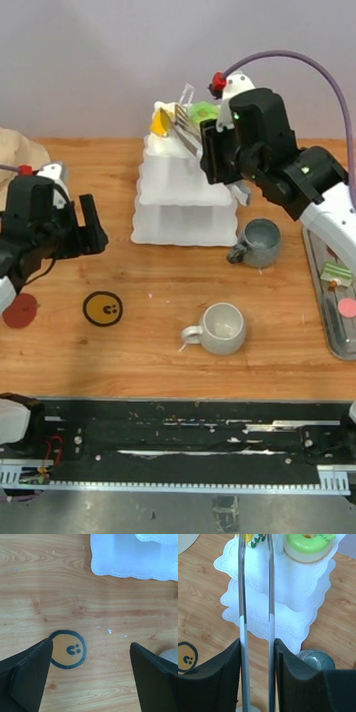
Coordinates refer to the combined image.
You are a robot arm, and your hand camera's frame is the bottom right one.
(1) Say how far the tool tip is from the white stand @ (295, 589). Answer in centimetres. Format: JSON
Solution: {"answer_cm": 11.3}
(2) L/R offset to the donut @ (306, 543) from the tips (centimetres)? Format: JSON Positive means right.
Solution: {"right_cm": 6.1}
(3) In the approach direction, what's the distance between the fingertips and the donut @ (306, 543) (centimetres)? Format: JSON
Solution: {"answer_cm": 13.8}
